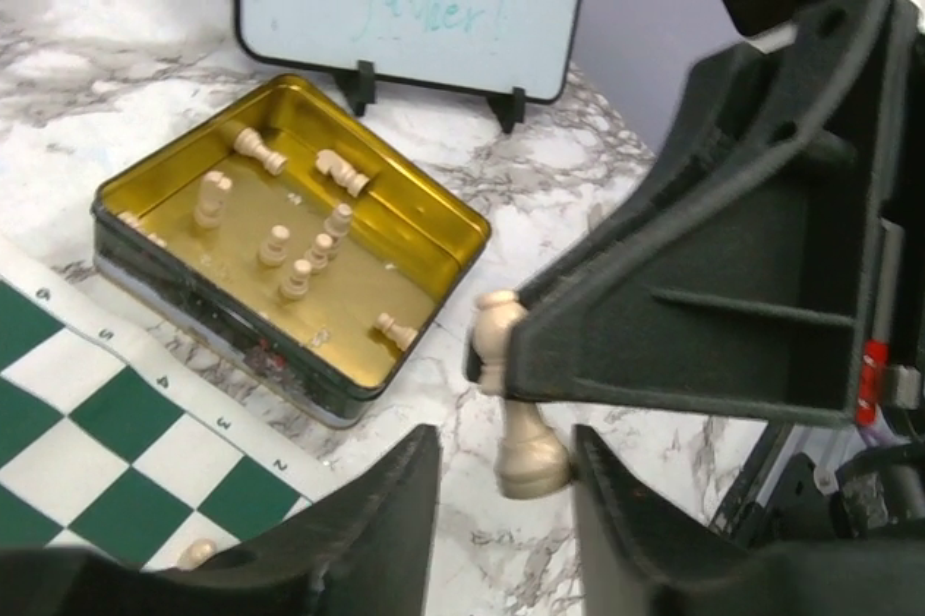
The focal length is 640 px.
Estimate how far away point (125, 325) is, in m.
0.329
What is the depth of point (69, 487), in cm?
28.9
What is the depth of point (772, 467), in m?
0.571
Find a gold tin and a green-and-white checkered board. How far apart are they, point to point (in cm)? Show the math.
Gold tin: pixel (189, 284), depth ≈ 32.1 cm
Green-and-white checkered board: pixel (82, 447), depth ≈ 29.8 cm
Offset in the image plane ≈ 8.9 cm
Depth offset = 32.1 − 29.8 = 2.3 cm
Distance = √(offset in the image plane² + depth offset²) = √(8.9² + 2.3²) = 9.2 cm
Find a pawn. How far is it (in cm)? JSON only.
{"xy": [271, 255], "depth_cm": 38.9}
